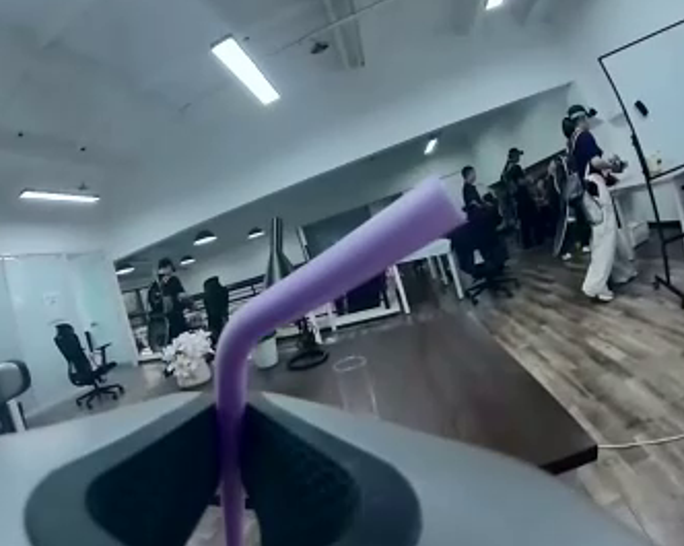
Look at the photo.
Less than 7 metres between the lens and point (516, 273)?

Yep.

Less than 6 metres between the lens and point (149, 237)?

Yep.

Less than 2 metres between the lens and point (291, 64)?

Nope.

